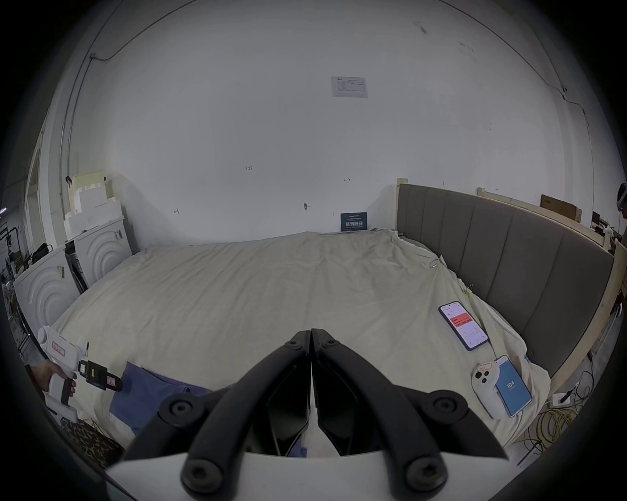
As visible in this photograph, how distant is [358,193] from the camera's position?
3.716ft

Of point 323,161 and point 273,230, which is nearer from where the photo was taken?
point 323,161

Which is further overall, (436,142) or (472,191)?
(472,191)

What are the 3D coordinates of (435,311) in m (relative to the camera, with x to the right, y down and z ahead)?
(0.336, 0.169, 0.426)

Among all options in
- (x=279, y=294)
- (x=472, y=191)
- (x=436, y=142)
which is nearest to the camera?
(x=279, y=294)

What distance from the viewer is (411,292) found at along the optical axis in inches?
20.28

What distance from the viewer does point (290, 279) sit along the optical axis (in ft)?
2.189

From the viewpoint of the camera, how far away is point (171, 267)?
0.812 m

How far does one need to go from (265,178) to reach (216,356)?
102.1 centimetres

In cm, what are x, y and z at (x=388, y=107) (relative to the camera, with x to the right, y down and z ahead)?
(48.6, -93.7, 90.7)

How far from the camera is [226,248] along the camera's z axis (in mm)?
1050

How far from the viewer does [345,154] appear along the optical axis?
1.040 metres

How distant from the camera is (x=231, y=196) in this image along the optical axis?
112.3cm

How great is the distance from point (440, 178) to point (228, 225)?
61.23 inches

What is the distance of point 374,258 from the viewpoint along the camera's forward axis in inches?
29.66

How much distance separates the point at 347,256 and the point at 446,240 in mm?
417

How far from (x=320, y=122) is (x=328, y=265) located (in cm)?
87.5

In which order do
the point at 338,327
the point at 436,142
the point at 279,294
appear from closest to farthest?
the point at 338,327
the point at 279,294
the point at 436,142

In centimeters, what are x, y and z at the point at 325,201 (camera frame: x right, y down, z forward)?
(7.5, -31.6, 115.2)

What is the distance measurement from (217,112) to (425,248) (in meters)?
1.454

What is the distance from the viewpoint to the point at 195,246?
1.138 m

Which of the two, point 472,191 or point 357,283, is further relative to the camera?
point 472,191

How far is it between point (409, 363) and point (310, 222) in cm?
100.9
